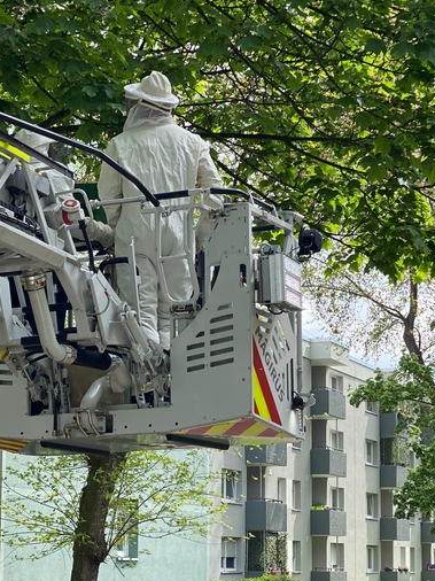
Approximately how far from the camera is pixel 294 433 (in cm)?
730

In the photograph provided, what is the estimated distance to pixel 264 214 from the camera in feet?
24.7

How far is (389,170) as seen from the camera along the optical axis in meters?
11.7

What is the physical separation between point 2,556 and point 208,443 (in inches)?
780

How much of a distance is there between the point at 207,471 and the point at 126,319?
71.8 ft

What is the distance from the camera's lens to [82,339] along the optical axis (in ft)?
22.7

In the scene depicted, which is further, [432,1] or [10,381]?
[432,1]

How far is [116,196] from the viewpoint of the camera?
7.34 metres

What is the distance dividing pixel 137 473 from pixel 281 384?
16.6 m

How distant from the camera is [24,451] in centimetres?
736

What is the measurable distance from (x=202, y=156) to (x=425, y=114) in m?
4.17

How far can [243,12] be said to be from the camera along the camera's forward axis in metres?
11.7

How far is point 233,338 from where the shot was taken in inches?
266

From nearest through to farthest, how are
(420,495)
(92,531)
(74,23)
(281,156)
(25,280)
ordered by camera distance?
(25,280)
(74,23)
(281,156)
(92,531)
(420,495)

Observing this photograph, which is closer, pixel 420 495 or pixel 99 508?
pixel 99 508

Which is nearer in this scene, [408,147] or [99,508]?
[408,147]

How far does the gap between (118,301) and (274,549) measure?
4313 centimetres

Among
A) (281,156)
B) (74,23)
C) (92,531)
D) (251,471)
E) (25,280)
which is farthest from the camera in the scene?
(251,471)

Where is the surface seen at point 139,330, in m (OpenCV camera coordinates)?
(-0.42, 0.21, 6.90)

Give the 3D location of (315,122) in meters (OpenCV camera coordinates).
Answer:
(0.99, -1.70, 13.22)

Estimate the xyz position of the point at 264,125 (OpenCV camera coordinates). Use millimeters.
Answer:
(460, -1600, 12699)

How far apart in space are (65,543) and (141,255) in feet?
56.4

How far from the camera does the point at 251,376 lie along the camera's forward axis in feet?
21.8
